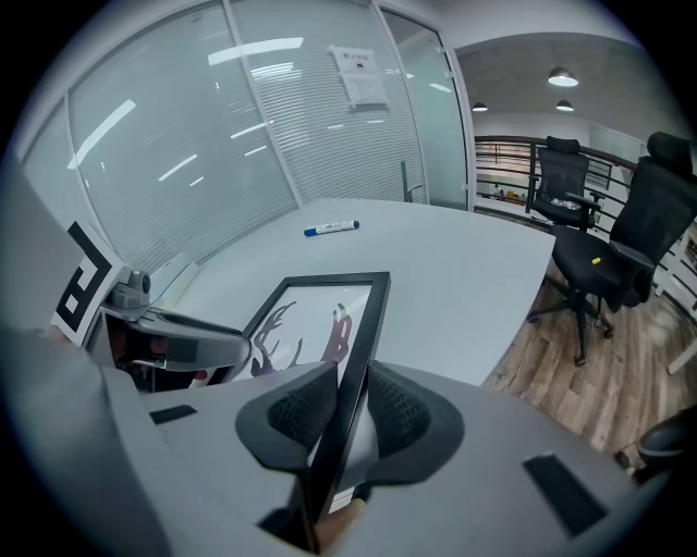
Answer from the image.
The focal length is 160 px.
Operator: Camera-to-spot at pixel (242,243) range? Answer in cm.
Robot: 67.6
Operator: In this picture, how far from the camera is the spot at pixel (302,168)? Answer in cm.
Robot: 82.2
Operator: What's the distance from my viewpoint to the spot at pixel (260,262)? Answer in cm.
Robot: 37.2
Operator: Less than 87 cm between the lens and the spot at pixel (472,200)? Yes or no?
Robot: no
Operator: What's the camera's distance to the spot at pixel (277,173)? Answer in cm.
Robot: 76.7
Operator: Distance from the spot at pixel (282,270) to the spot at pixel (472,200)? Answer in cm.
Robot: 258.7
